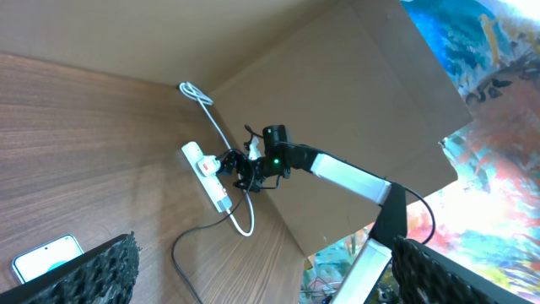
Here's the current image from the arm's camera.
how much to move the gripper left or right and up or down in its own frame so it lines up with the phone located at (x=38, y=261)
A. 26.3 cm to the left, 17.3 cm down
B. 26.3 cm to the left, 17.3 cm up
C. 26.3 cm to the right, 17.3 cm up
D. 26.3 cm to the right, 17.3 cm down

A

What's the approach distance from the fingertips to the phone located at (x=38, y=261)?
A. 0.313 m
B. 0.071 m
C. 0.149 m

C

